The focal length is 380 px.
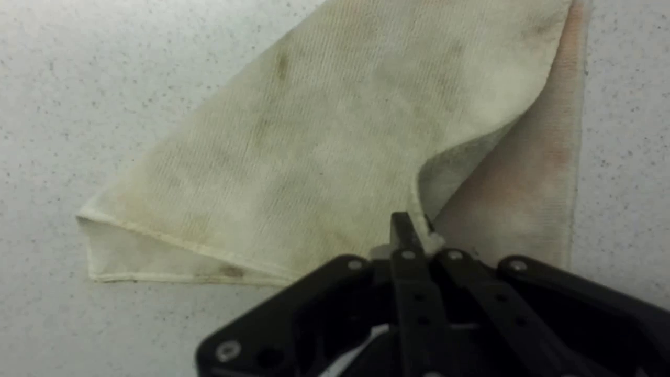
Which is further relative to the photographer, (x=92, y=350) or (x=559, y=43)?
(x=92, y=350)

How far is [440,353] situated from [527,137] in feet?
0.553

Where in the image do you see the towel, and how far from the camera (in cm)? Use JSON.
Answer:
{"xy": [314, 146], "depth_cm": 20.7}

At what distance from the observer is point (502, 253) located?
0.222 metres

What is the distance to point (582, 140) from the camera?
20.9 centimetres

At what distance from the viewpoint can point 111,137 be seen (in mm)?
223

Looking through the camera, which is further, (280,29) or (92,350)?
(92,350)

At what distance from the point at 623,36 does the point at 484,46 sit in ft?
0.236

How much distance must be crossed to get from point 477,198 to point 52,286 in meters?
0.260

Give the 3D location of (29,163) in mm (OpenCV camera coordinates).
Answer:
(-181, -15, 227)

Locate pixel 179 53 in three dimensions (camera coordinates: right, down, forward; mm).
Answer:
(-88, -76, 216)

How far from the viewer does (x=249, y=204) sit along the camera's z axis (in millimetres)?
208

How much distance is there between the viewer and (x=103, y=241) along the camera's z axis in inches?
8.53

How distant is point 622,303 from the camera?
0.101m

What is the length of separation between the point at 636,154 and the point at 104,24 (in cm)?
30.3

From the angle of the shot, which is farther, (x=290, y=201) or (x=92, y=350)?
(x=92, y=350)

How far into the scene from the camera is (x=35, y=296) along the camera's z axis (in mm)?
236

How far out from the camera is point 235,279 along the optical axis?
215mm
